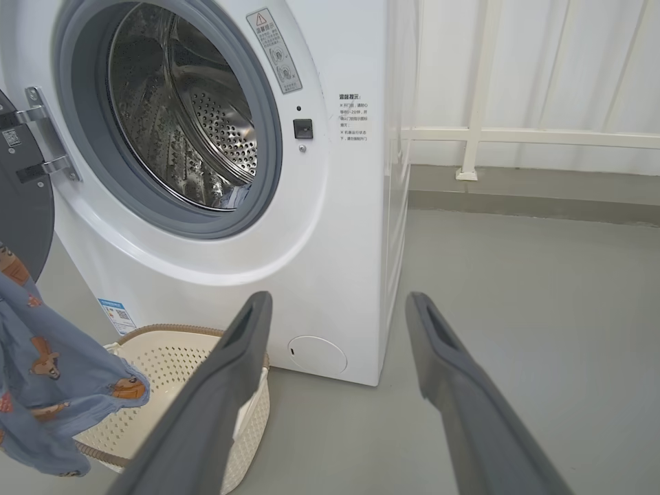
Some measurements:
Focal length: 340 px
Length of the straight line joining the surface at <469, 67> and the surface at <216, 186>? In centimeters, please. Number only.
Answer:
76.8
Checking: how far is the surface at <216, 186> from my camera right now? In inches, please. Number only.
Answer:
28.8
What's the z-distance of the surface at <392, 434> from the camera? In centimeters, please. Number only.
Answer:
51.3
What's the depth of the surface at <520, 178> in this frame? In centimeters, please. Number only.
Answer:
106.7
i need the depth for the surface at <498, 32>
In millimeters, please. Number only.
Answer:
881
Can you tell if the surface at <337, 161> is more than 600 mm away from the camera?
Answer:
no
